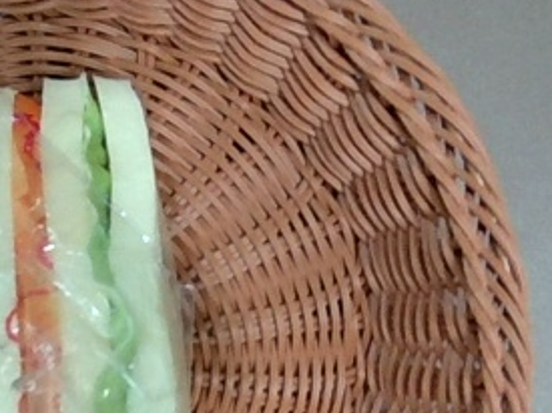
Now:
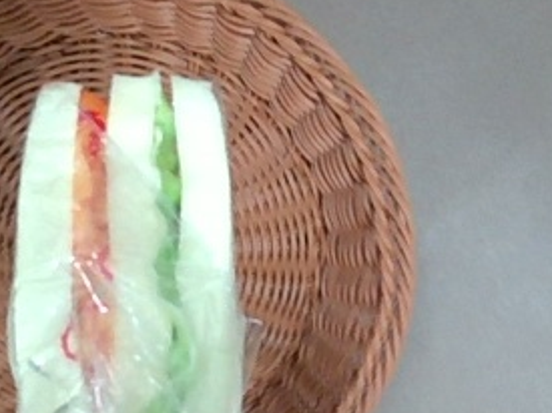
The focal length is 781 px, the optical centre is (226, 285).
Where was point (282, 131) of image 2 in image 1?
[290, 147]
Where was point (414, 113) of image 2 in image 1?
[480, 105]
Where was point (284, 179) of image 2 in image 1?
[300, 221]
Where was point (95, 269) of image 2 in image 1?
moved
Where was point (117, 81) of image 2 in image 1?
moved
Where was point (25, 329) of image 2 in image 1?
moved
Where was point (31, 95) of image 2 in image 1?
out of view
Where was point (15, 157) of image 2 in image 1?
out of view
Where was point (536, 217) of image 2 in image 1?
out of view
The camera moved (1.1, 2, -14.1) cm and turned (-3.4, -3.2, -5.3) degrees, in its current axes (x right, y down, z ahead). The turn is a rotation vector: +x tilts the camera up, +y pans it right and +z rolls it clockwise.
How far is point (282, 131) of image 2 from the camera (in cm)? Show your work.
Same point in image 1: (290, 147)
Lens distortion: small
Without the rotation = (290, 147) rotated by (3.4, 3.2, 5.3) degrees = (350, 106)
Parallax in x = 350 − 282 = 68 px
Pixels from centre = 350 − 226 = 124 px
Depth = (focal length × move right − pixels from centre × move ahead) ÷ parallax = (781 × 1.1 − 124 × (-14.1)) ÷ 68 = (859.1 − (-1748.4)) ÷ 68 = 2607.5 ÷ 68 = 38.3 cm
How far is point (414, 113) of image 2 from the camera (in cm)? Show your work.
Same point in image 1: (480, 105)
Lens distortion: small
Without the rotation = (480, 105) rotated by (3.4, 3.2, 5.3) degrees = (552, 79)
Parallax in x = 552 − 414 = 138 px
Pixels from centre = 552 − 226 = 326 px
Depth = (focal length × move right − pixels from centre × move ahead) ÷ parallax = (781 × 1.1 − 326 × (-14.1)) ÷ 138 = (859.1 − (-4596.6)) ÷ 138 = 5455.7 ÷ 138 = 39.5 cm
